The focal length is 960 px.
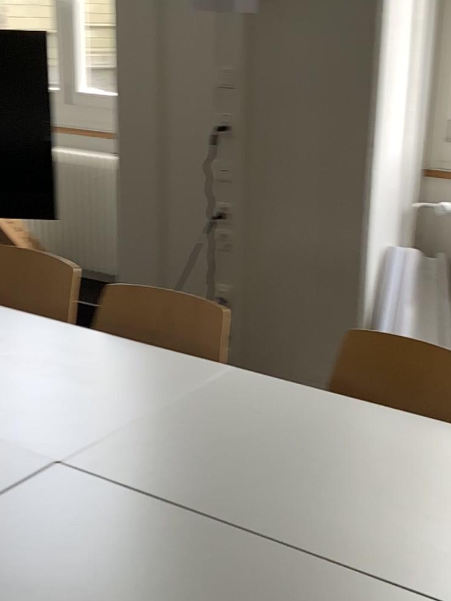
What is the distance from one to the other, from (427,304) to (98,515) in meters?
2.46

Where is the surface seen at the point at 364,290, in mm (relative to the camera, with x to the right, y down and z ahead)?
(539, -39, 3702)

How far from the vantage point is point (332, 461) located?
1.85 m

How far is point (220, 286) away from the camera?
3.93m

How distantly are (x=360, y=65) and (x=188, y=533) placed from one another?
227cm

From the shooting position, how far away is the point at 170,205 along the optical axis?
4.02 meters

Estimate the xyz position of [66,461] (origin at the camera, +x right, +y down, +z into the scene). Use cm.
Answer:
(-30, 30, 183)

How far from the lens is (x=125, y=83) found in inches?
155

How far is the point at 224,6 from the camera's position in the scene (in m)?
3.53

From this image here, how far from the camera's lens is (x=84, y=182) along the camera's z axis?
470 cm

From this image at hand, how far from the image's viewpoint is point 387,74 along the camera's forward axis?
350 centimetres

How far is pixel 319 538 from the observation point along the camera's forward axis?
159cm

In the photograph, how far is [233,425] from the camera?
199cm

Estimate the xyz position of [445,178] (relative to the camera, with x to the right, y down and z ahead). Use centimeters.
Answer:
(90, -50, 389)
